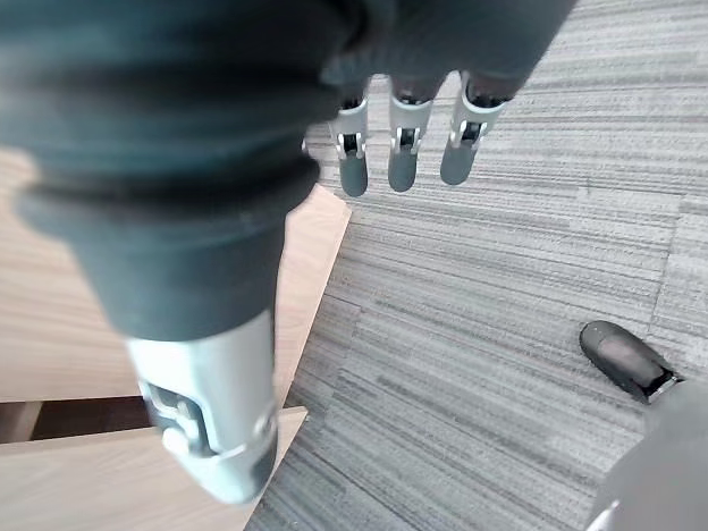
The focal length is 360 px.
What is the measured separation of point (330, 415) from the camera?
69.4 cm

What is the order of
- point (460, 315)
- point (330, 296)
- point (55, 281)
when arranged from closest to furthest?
point (55, 281) → point (460, 315) → point (330, 296)

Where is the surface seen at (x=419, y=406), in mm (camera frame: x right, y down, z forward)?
(113, 247, 620)

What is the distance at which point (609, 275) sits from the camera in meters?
0.544

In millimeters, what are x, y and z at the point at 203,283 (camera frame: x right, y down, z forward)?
(-29, 3, 66)

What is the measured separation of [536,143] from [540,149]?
14mm

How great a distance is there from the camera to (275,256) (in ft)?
0.255

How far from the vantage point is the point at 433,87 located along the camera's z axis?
13.1 cm

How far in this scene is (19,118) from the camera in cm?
4.8

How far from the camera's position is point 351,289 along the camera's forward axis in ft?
2.433

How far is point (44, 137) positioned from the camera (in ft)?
0.163

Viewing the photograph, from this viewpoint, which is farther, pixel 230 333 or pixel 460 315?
pixel 460 315

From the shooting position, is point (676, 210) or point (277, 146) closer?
point (277, 146)

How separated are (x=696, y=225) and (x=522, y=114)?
316 mm

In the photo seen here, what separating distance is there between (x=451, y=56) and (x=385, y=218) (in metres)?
0.675

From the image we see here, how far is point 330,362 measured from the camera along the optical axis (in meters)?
0.721

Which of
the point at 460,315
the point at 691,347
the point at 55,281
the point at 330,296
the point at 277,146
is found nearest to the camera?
the point at 277,146

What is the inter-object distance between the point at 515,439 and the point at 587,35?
680mm

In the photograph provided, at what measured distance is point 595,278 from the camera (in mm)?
550

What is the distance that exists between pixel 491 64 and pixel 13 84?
0.086m

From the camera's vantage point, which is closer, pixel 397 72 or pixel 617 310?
pixel 397 72

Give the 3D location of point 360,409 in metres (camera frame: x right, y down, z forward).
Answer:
(0.012, 0.273, 0.669)

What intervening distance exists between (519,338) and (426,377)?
0.164m
